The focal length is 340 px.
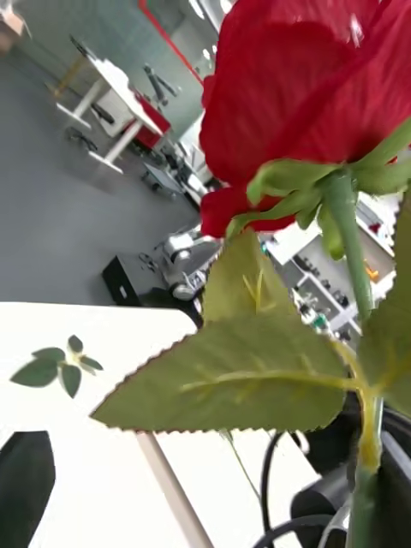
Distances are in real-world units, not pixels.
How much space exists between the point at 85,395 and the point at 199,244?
1638 mm

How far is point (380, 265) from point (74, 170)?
433.4 cm

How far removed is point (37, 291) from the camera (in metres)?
1.816

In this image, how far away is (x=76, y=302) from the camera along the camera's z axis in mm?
1981

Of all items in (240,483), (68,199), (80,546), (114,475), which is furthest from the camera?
(68,199)

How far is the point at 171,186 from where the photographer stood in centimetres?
555.3

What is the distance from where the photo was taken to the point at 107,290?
2308mm

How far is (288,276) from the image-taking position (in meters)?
3.062

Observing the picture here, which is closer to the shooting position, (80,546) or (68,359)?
(80,546)

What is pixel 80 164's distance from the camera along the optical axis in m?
3.669

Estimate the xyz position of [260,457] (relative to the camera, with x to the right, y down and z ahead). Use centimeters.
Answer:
(12.4, 40.1, 72.8)

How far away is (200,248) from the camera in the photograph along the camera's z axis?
84.41 inches

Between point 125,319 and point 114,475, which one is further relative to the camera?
point 125,319

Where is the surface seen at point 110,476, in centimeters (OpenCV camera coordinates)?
(-13.1, 28.6, 46.9)

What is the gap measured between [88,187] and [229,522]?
3.347 metres

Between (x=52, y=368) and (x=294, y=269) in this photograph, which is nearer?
(x=52, y=368)

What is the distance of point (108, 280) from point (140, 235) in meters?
1.303

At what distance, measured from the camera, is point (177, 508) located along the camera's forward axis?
0.513 metres

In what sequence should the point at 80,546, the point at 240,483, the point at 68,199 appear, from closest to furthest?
the point at 80,546, the point at 240,483, the point at 68,199

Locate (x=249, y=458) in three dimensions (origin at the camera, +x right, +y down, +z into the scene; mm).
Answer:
(101, 407, 735)

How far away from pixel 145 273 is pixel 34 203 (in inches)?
38.07

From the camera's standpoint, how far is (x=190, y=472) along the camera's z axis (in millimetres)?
578

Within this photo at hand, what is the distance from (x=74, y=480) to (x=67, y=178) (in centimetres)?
318.1
